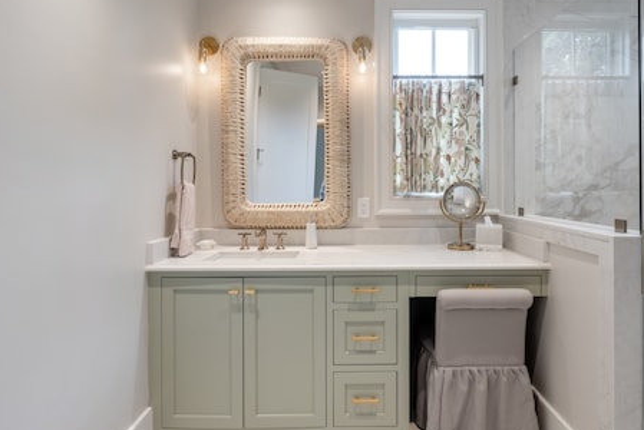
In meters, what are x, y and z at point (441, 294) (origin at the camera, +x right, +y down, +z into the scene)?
(0.52, 0.34, 1.93)

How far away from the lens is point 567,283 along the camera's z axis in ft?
5.87

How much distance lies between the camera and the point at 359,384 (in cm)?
203

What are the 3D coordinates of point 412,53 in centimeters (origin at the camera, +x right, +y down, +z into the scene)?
(54, -97, 261)

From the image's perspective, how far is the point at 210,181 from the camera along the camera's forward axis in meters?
2.66

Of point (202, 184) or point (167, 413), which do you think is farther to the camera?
point (202, 184)

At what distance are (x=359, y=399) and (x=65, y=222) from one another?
138 cm

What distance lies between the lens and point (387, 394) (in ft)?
6.64

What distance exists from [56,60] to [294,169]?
1413 millimetres

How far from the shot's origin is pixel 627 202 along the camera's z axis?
4.91 ft

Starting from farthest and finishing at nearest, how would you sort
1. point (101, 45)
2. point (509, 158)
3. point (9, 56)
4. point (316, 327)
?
point (509, 158)
point (316, 327)
point (101, 45)
point (9, 56)

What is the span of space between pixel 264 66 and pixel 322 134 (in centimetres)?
52

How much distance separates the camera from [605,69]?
1659 mm

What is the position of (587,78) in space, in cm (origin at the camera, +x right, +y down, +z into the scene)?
(112, -58, 180)

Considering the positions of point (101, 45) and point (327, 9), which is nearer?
point (101, 45)

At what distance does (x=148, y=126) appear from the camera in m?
2.00

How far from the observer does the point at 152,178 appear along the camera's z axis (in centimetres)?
206

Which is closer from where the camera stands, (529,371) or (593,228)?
(593,228)

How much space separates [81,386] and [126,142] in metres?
0.88

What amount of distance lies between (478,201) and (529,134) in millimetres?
456

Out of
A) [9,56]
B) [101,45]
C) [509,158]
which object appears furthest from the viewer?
[509,158]

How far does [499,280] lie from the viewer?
1.97m

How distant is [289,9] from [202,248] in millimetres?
1451
